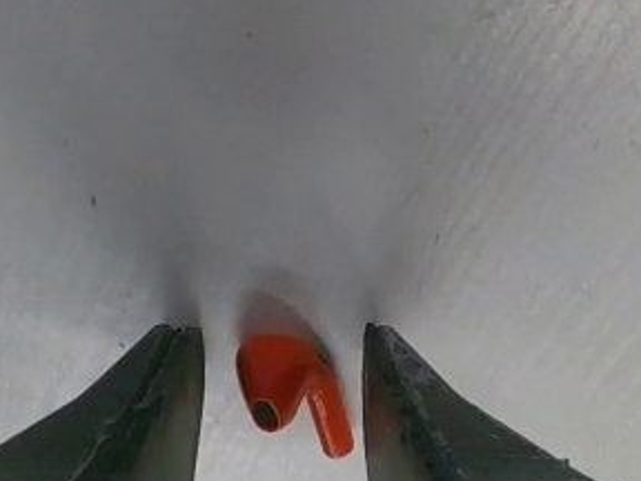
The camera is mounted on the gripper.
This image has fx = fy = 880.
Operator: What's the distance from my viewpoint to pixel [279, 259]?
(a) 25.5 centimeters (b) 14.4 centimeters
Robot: b
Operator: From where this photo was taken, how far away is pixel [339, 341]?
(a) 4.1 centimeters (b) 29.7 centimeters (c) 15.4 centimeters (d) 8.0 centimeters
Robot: c
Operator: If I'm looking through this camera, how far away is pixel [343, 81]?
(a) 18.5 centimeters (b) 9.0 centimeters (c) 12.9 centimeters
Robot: c
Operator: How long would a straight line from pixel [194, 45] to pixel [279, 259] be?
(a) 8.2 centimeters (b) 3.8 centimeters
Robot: b
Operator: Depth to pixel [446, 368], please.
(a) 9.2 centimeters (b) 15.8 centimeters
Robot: b
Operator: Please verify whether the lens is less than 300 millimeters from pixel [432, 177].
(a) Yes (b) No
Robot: a
